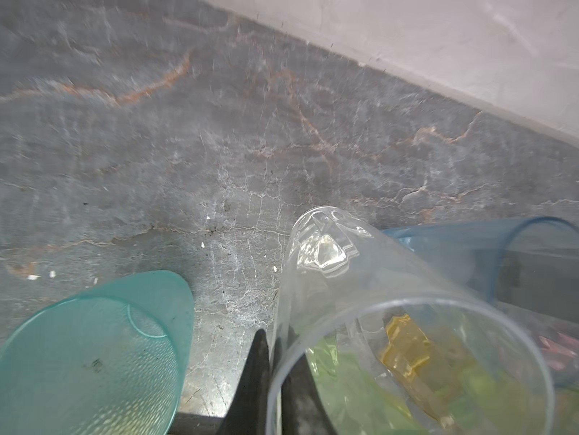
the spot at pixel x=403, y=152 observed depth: 11 in
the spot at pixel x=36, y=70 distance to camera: 8 in
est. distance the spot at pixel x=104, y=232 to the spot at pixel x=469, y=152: 16 in
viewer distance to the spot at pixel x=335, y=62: 10 in
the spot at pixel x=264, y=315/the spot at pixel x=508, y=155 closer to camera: the spot at pixel x=264, y=315
